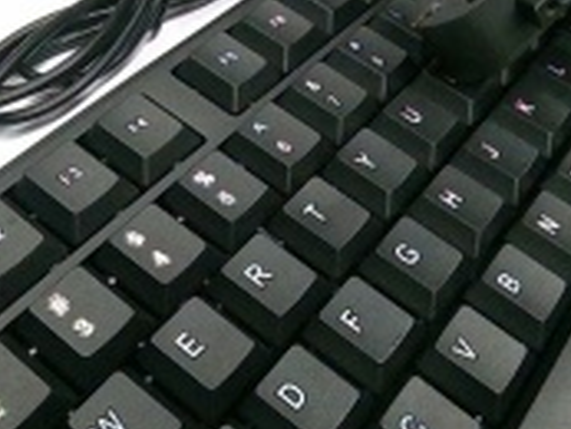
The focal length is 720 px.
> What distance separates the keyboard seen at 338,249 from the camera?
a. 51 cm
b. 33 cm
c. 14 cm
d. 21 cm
c. 14 cm
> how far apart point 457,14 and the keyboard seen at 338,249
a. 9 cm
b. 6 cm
b. 6 cm
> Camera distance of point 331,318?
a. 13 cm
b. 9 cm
a. 13 cm
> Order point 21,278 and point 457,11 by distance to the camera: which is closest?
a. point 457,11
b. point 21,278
b. point 21,278
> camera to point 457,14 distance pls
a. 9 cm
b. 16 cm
b. 16 cm
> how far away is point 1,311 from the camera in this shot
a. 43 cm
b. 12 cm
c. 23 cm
b. 12 cm
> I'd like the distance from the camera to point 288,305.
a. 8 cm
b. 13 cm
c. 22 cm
b. 13 cm
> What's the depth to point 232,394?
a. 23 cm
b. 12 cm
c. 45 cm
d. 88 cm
b. 12 cm
